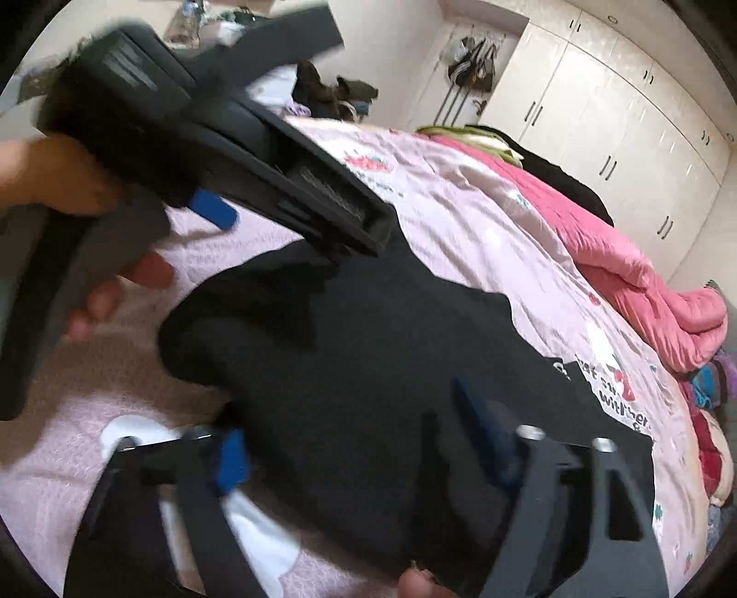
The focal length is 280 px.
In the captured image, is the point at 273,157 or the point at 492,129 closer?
the point at 273,157

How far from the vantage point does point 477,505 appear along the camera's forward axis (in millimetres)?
93

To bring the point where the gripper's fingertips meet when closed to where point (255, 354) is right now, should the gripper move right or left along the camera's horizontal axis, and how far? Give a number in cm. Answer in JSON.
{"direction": "left", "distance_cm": 5.1}

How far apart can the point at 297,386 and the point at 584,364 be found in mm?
361

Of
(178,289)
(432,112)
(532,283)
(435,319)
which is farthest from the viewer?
(432,112)

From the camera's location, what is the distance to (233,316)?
12.9 cm

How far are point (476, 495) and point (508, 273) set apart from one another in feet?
1.03

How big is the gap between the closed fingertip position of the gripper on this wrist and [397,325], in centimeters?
5.0

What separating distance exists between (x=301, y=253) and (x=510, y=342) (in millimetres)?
176

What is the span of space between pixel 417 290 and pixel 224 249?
0.14m

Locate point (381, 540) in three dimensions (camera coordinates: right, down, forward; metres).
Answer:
(0.006, 0.093, 0.081)

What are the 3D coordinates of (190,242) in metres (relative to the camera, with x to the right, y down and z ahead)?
(-0.128, -0.044, 0.175)

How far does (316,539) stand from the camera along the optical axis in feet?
0.27

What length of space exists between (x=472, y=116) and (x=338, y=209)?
125.58 inches

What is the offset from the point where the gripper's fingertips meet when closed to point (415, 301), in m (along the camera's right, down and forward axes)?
(0.033, -0.037, 0.067)

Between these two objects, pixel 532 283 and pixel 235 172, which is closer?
pixel 235 172

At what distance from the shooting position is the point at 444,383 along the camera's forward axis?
0.491ft

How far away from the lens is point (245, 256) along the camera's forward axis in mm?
186

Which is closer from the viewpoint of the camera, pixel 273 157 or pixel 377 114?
pixel 273 157

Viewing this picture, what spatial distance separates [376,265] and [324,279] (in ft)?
0.15

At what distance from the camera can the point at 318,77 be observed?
1.32 metres

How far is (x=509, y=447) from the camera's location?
64mm

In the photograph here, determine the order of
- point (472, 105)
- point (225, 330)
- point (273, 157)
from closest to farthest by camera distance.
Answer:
point (273, 157), point (225, 330), point (472, 105)

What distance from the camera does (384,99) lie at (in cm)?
236.9

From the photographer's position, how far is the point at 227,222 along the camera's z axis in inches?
7.60

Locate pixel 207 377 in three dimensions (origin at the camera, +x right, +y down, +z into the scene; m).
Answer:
(-0.070, 0.034, 0.109)

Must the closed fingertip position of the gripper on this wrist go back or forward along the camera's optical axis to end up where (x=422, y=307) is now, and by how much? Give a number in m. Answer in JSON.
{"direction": "forward", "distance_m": 0.066}
